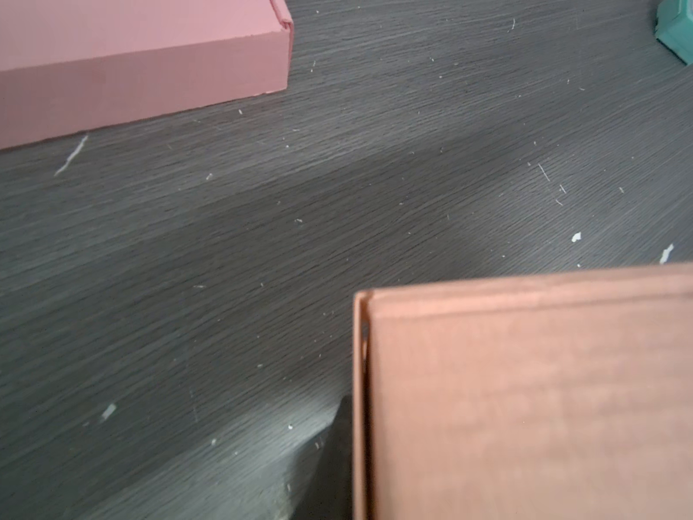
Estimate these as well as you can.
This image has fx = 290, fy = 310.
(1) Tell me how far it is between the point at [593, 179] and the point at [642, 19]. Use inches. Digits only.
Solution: 9.7
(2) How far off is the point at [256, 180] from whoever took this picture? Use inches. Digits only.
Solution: 6.8
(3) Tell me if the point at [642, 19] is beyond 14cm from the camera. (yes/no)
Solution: yes
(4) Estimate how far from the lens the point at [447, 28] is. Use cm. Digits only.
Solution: 22.8
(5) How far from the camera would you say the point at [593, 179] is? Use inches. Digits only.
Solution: 9.6
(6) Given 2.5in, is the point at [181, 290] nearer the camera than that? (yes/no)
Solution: no
